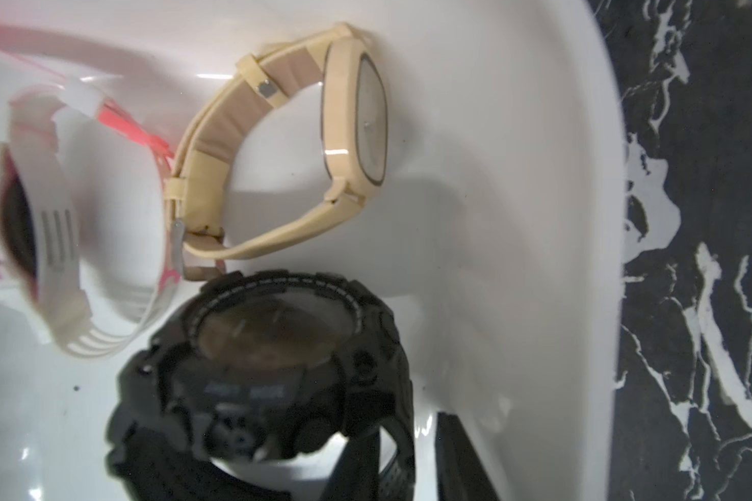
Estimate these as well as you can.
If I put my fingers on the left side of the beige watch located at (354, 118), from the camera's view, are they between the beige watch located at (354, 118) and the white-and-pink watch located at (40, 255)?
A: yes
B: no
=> A
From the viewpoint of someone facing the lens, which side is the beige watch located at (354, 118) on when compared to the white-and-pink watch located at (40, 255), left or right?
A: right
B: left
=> B
